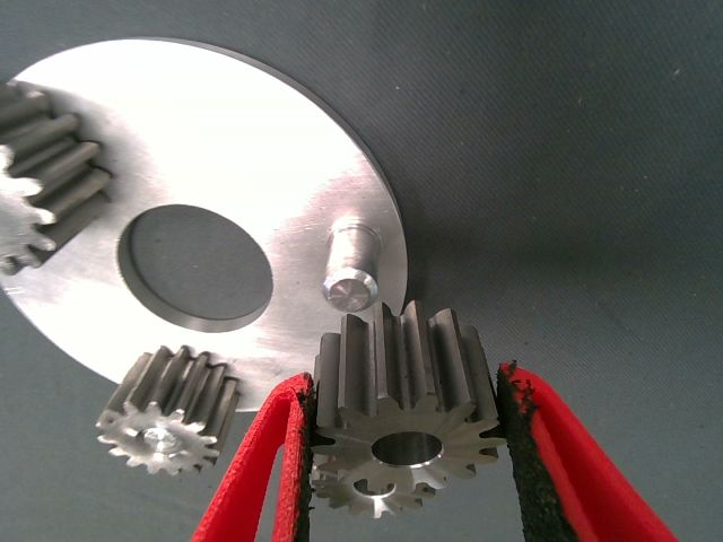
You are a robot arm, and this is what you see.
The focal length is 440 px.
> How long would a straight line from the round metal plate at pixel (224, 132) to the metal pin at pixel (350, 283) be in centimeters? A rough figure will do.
5 centimeters
